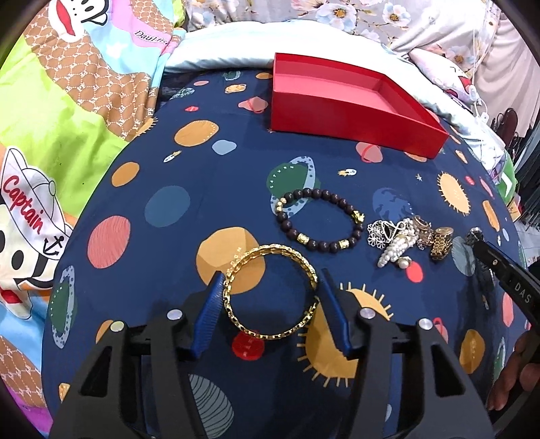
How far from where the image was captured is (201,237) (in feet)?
0.470

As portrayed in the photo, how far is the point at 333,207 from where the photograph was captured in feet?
0.548

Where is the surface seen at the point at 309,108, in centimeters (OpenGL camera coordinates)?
(4.2, 11.5, -19.1)

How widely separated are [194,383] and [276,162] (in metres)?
0.190

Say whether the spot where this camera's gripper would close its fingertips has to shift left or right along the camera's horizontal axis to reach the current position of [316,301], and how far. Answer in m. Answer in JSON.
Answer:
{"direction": "right", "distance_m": 0.029}

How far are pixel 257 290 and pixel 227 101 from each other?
264 mm

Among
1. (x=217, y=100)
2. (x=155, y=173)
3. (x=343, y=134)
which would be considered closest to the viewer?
(x=155, y=173)

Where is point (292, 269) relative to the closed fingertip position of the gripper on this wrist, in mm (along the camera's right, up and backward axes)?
(16, 1, -5)

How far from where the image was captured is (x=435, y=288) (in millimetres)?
129

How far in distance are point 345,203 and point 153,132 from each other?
240mm

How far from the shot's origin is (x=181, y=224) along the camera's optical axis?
148mm

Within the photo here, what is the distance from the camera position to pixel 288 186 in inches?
6.92

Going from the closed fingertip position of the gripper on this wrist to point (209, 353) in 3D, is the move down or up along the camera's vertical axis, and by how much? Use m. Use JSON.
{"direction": "down", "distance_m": 0.045}

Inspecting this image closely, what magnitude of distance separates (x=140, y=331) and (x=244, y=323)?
0.214ft

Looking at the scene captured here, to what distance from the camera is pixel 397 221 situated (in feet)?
0.539

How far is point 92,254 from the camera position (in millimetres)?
125

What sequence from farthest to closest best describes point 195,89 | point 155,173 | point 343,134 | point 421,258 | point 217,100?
point 195,89
point 217,100
point 343,134
point 155,173
point 421,258

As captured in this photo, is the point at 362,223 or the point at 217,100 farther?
the point at 217,100

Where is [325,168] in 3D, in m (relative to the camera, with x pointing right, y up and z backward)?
(0.054, 0.050, -0.192)

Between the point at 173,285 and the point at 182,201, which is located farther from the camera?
the point at 182,201

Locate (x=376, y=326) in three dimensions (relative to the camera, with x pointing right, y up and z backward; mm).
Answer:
(40, -40, -62)

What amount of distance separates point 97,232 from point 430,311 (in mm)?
290

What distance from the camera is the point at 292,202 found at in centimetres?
16.7

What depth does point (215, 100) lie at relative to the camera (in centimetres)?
26.7

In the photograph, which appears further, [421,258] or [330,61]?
[330,61]

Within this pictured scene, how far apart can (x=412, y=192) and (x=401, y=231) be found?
0.238 feet

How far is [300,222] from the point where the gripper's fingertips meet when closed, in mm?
48
